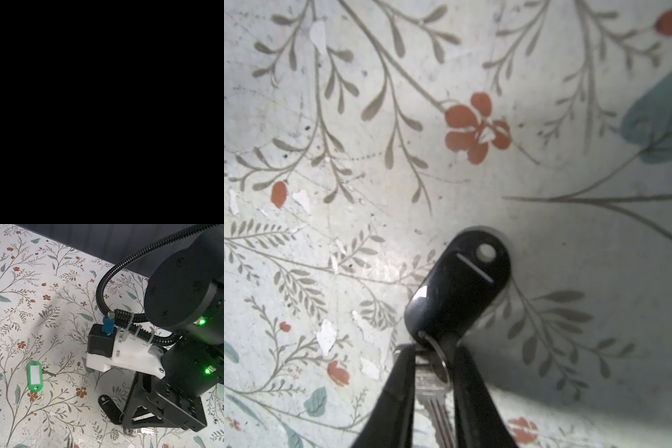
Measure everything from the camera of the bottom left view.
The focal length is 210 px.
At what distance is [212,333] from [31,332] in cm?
28.0

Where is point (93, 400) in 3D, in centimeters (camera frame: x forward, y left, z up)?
(31.9, 3.0, -9.4)

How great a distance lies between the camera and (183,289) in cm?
17.5

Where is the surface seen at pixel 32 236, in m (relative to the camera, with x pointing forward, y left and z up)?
(0.550, 0.216, 0.250)

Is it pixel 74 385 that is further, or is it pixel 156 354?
pixel 74 385

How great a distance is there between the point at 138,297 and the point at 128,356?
0.302 meters

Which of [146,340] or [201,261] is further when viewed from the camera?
[146,340]

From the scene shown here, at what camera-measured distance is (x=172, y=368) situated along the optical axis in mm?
247

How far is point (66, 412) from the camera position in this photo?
29.1 centimetres

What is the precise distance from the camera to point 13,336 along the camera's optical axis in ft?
1.103

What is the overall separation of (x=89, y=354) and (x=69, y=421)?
0.102 metres

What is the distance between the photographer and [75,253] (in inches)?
22.11

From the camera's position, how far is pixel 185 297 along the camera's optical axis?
6.76 inches

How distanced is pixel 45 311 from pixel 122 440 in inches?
10.09

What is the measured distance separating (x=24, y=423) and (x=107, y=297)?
1.037ft

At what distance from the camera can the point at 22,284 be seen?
1.391 ft

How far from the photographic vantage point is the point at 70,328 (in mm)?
395

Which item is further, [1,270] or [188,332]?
[1,270]

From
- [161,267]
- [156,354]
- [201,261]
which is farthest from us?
[156,354]

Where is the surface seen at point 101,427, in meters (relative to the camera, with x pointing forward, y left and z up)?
(0.298, 0.016, -0.125)

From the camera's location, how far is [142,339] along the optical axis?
256 mm

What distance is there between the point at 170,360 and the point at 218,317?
88mm

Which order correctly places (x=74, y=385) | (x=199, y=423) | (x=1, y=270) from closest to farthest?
1. (x=199, y=423)
2. (x=74, y=385)
3. (x=1, y=270)
